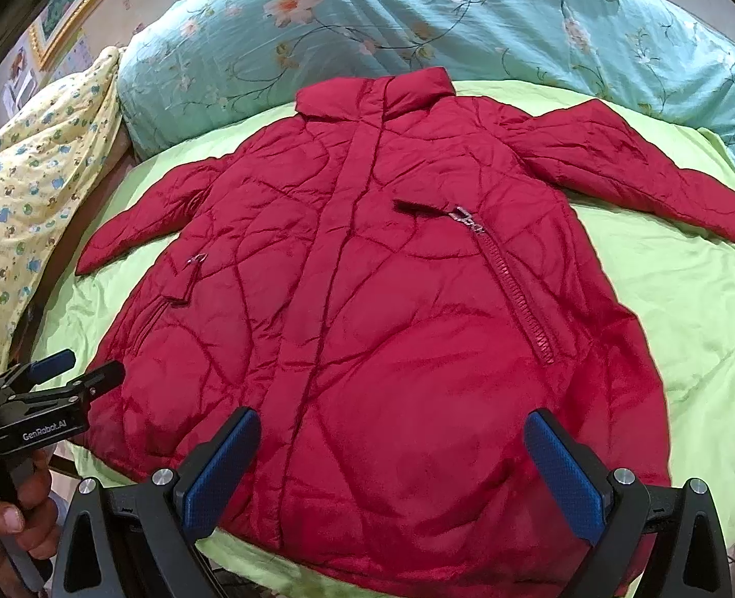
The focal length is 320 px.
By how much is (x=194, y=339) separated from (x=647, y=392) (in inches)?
13.19

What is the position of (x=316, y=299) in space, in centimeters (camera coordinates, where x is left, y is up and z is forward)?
(4.2, 0.0, 25.6)

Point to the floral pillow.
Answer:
(487, 33)

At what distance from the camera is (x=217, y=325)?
26.6 centimetres

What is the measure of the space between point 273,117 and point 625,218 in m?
0.63

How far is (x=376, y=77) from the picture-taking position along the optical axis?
509 millimetres

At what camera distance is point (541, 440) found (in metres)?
0.09

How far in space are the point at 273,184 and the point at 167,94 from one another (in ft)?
1.76

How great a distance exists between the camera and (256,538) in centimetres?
15.6

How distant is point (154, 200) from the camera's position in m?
0.45

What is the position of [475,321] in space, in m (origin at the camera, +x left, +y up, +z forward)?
(-0.069, -0.014, 0.192)

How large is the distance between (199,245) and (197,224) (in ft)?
0.16

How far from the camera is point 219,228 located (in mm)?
352

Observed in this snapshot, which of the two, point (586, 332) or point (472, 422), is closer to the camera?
point (472, 422)

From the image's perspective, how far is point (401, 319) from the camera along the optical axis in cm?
21.6

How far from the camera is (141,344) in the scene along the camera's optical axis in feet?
0.90

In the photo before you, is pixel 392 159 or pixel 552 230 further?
pixel 392 159

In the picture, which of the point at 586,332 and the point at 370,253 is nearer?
the point at 586,332
